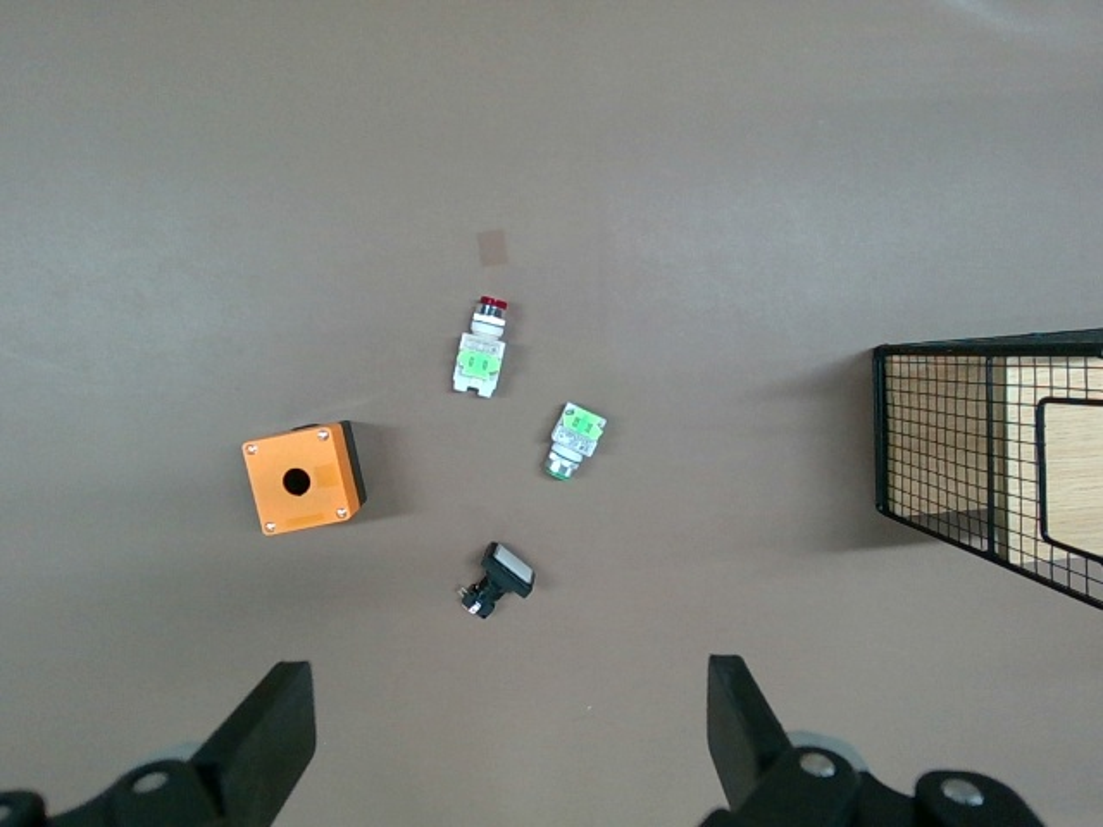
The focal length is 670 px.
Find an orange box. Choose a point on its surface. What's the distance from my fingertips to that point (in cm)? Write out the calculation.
Where the fingertips would meet: pixel (515, 673), depth ~ 16.4 cm
Orange box: pixel (304, 469), depth ~ 52.8 cm
Forward = object depth - fingertip depth = 52.8 - 16.4 = 36.4 cm
Right of the fingertips ~ -19.0 cm
Down from the fingertips ~ -2.4 cm
Total distance = sqrt(forward**2 + right**2 + down**2) = sqrt(36.4**2 + (-19.0)**2 + (-2.4)**2) = 41.1 cm
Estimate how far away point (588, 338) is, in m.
0.59
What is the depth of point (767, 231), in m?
0.59
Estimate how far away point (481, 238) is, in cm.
57.9
